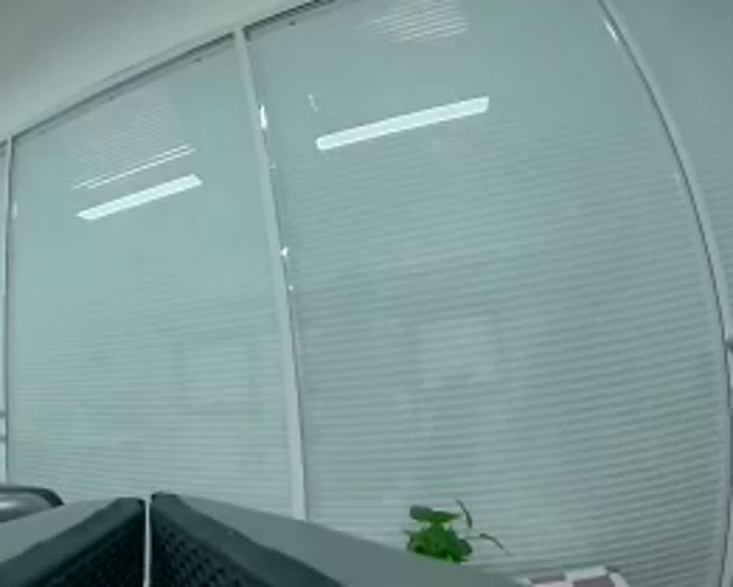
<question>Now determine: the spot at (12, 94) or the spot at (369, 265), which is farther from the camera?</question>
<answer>The spot at (12, 94)</answer>
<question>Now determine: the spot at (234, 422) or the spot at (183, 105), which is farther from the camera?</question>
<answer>The spot at (183, 105)</answer>
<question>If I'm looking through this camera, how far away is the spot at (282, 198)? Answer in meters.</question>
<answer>1.172 m</answer>
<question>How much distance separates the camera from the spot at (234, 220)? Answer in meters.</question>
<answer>1.166 m</answer>
